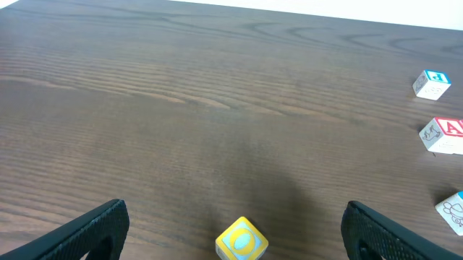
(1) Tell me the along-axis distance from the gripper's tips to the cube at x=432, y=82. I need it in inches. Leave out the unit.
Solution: 10.3
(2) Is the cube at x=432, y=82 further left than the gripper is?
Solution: No.
